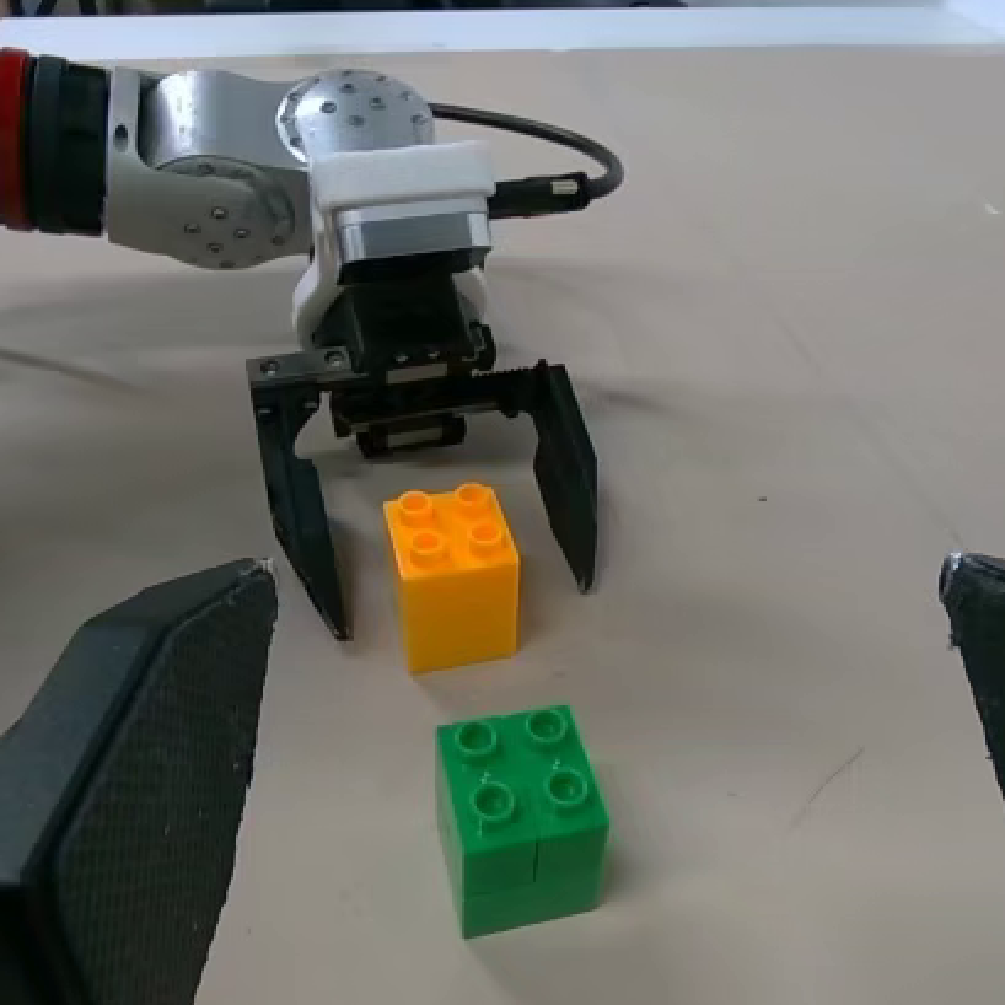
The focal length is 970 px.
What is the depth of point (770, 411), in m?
0.383
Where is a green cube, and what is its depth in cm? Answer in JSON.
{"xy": [519, 814], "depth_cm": 20.6}
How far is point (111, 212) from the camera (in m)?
0.314
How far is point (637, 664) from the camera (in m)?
0.281
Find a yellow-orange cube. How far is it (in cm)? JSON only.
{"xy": [450, 568], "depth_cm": 25.8}
